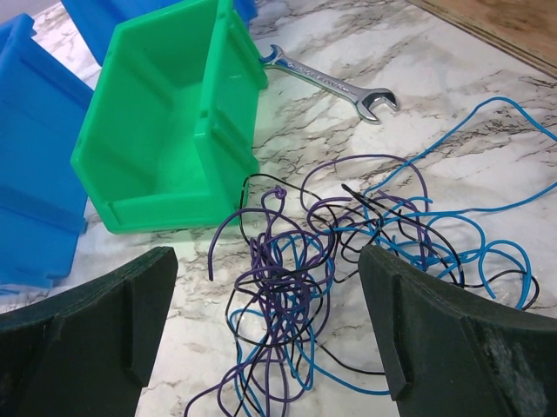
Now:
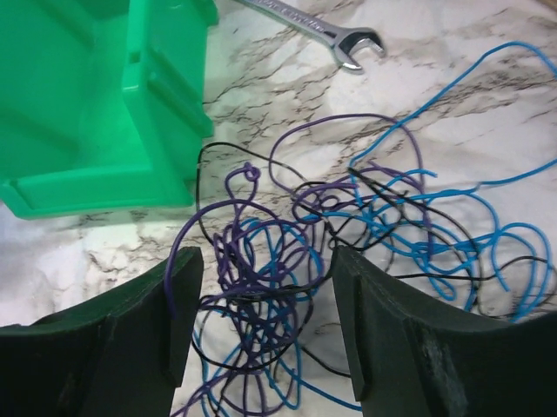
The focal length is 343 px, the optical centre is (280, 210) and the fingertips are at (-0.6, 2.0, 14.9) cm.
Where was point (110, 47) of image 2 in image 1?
[185, 107]
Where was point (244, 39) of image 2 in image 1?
[287, 99]
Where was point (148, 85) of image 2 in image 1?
[211, 133]
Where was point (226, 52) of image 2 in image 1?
[272, 109]
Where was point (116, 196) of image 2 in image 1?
[182, 216]
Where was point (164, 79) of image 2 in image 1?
[224, 129]
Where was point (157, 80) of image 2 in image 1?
[219, 129]
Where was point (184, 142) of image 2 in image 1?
[236, 177]
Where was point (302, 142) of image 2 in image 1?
[329, 177]
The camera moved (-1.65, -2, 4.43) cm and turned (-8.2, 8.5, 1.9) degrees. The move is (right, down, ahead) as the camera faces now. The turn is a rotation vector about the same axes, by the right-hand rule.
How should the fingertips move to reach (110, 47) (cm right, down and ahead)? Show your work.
Same point in image 1: (185, 107)
Lens distortion: small
With the camera's turn undone = (185, 107) rotated by (8.2, -8.5, -1.9) degrees = (115, 47)
Parallax in x = 115 − 110 = 5 px, too small to triangulate
Depth by eye ≈ 26.3 cm
Right of the camera ≈ -13.3 cm
Down from the camera ≈ -12.7 cm
Offset = (right, down, depth) − fingertips = (-13.3, -12.7, 26.3) − (-0.6, 2.0, 14.9) = (-12.7, -14.7, 11.4) cm
Would the fingertips close on that exact spot? no
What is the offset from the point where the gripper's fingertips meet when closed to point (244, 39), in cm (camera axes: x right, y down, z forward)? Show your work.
Same point in image 1: (287, 99)
Lens distortion: small
With the camera's turn undone = (287, 99) rotated by (8.2, -8.5, -1.9) degrees = (230, 41)
Parallax in x = 230 − 244 = -14 px
Pixels from centre = 230 − 280 = -50 px
Depth = (focal length × move right − pixels from centre × move ahead) ÷ parallax = (343 × (-1.65) − (-50) × 4.43) ÷ (-14) = (-565.95 − (-221.5)) ÷ (-14) = -344.45 ÷ (-14) = 24.6 cm
Right of the camera ≈ -2.7 cm
Down from the camera ≈ -12.4 cm
Offset = (right, down, depth) − fingertips = (-2.7, -12.4, 24.6) − (-0.6, 2.0, 14.9) = (-2.1, -14.4, 9.7) cm
Would the fingertips close on that exact spot? no
